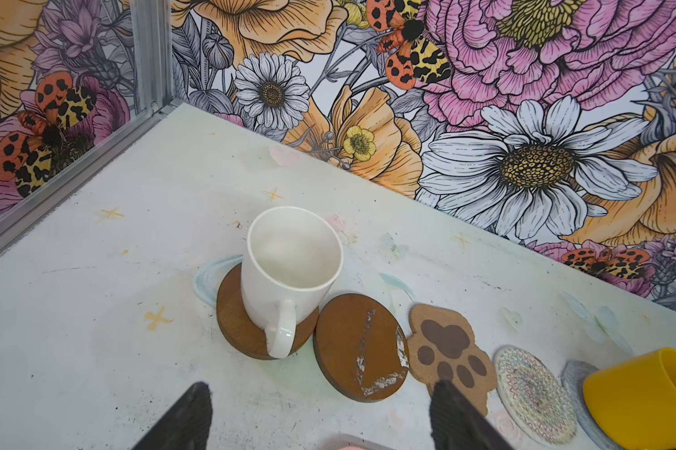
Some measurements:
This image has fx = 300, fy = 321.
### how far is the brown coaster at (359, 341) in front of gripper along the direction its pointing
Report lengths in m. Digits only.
0.179

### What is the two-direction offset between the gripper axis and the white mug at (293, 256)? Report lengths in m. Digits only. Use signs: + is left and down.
[0.026, 0.073]

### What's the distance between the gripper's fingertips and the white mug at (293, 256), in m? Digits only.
0.213

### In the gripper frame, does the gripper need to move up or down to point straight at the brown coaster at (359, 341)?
down

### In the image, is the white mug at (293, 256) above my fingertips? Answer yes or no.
yes

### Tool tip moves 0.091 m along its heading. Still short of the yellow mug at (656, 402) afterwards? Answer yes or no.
yes

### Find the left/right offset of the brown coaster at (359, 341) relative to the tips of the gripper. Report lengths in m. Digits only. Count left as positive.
-0.042

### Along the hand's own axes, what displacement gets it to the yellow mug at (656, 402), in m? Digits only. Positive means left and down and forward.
[-0.346, 0.204, 0.138]

